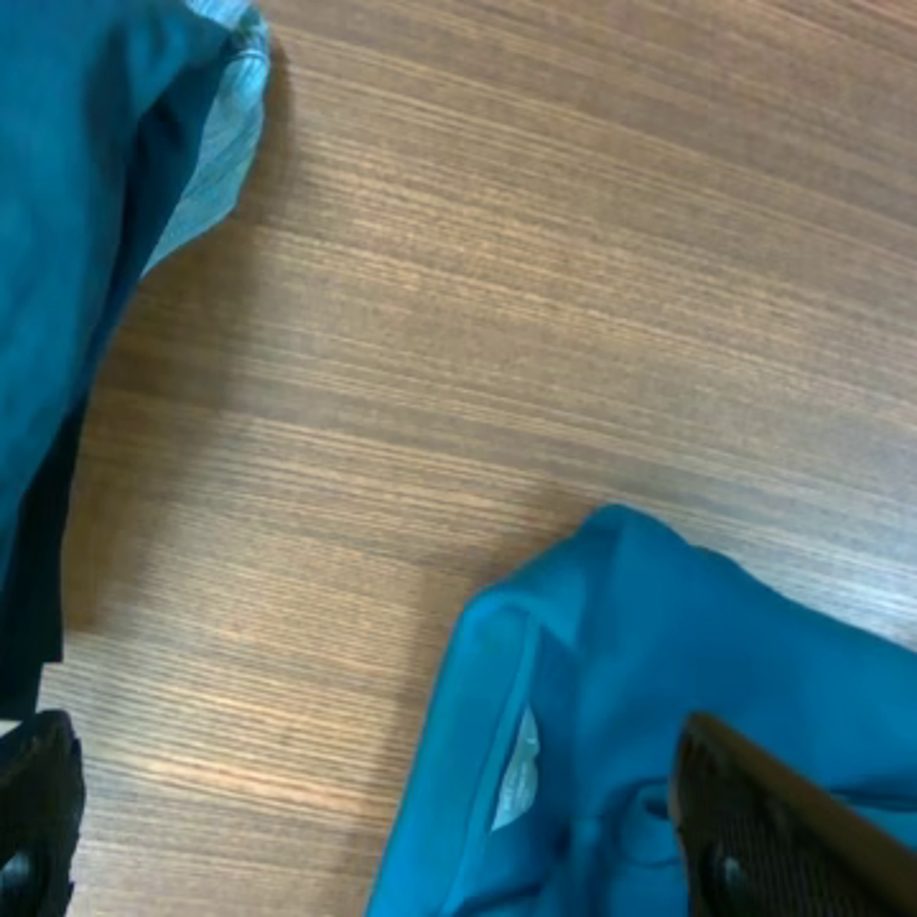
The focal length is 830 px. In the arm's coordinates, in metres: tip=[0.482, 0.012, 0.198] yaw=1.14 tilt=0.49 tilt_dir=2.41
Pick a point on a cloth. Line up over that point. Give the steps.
Cloth: pixel (627, 635)
Where the gripper would land: (292, 556)
Error right in the image ~ 0.121 m
Error up in the image ~ -0.028 m
Image right, in the arm's axes = (cos(yaw), sin(yaw)) = (cos(1.14), sin(1.14)) = (0.418, 0.909)
Image up, in the arm's axes = (-sin(yaw), cos(yaw)) = (-0.909, 0.418)
Move = error right * image right + error up * image up = 0.121 * (0.418, 0.909) + (-0.028) * (-0.909, 0.418) = (0.076, 0.098) m
Goal = tip + move = (0.482, 0.012) + (0.076, 0.098) = (0.558, 0.110) m
Length of the move = sqrt(0.076**2 + 0.098**2) = 0.124 m
Lined up already (within 0.02 m)? 0.124 >= 0.02, so no
